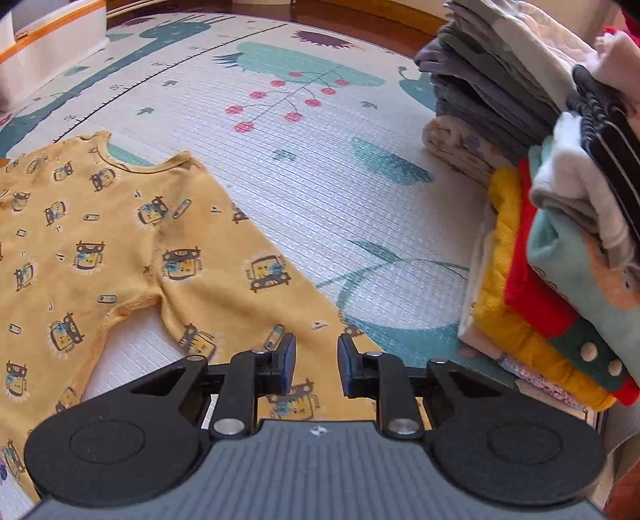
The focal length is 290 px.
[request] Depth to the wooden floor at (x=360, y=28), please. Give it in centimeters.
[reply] about 82.3 centimeters
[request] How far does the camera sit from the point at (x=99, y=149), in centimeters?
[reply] about 27.4 centimeters
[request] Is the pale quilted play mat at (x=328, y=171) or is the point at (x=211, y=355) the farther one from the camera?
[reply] the pale quilted play mat at (x=328, y=171)
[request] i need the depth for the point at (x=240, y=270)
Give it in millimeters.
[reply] about 225 millimeters
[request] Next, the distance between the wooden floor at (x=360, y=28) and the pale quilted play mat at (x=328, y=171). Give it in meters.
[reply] about 0.957 meters
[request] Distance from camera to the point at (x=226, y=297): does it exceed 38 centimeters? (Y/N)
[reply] N
